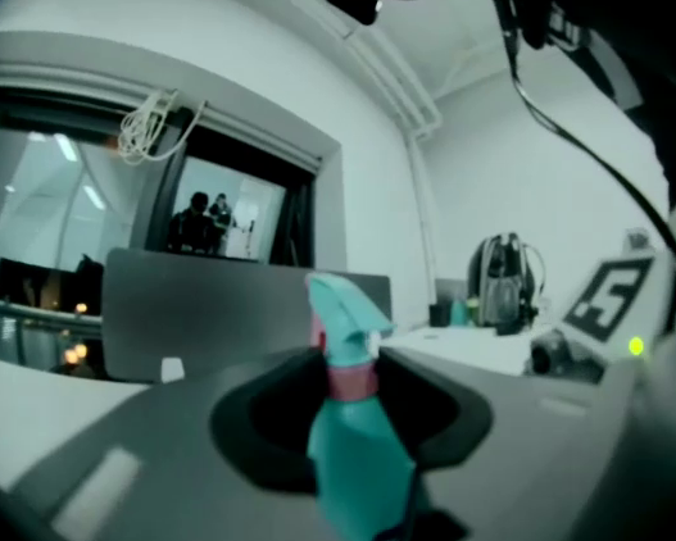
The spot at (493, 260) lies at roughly 673 mm from the camera.
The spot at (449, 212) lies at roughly 1761 mm from the camera.
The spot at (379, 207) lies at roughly 1145 mm from the camera.
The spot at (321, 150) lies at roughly 990 mm from the camera.
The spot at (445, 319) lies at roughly 852 mm from the camera.
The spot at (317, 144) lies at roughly 939 mm from the camera.
